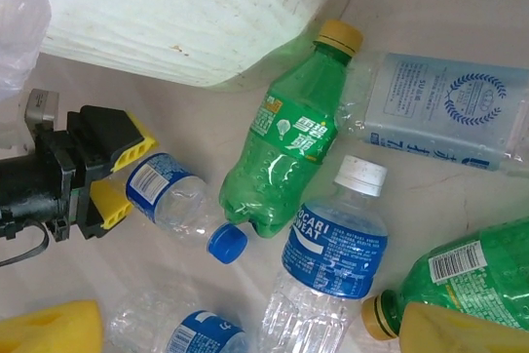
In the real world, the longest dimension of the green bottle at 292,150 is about 6.1 in.
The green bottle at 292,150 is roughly 2.2 in across.
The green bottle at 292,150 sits 10.3 in from the camera.
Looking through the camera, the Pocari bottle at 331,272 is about 9.5 in away.
